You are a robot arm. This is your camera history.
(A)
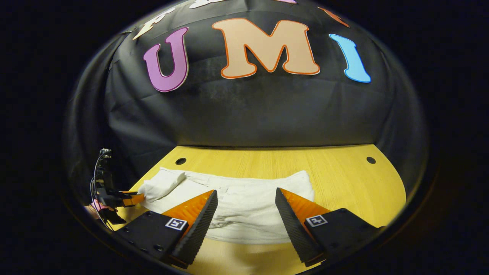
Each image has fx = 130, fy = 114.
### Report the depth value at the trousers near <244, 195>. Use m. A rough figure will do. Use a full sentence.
The scene depth at the trousers near <244, 195> is 0.29 meters.

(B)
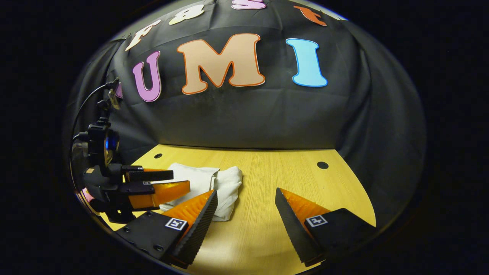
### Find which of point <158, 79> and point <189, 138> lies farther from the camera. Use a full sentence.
Ranking point <158, 79> and point <189, 138> by depth, the farther comes out as point <189, 138>.

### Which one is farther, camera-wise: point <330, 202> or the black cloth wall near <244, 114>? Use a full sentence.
Of point <330, 202> and the black cloth wall near <244, 114>, the more distant from the viewpoint is the black cloth wall near <244, 114>.

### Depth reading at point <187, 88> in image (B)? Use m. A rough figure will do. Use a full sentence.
As far as I can tell, point <187, 88> in image (B) is 0.47 meters from the camera.

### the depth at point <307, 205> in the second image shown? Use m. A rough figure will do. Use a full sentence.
The scene depth at point <307, 205> in the second image shown is 0.09 meters.

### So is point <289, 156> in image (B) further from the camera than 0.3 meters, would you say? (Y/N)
Y.

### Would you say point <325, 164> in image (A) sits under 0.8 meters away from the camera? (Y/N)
Y.

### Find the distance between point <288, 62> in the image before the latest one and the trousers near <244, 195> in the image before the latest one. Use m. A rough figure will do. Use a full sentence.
Between point <288, 62> in the image before the latest one and the trousers near <244, 195> in the image before the latest one, the distance is 0.49 meters.

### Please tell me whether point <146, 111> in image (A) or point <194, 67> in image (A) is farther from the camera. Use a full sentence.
Ranking point <146, 111> in image (A) and point <194, 67> in image (A) by depth, the farther comes out as point <146, 111> in image (A).

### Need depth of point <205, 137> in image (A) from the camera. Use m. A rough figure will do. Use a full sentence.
Seen from the camera, point <205, 137> in image (A) lies at a depth of 0.58 meters.

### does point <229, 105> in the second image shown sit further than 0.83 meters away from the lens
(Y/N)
N.

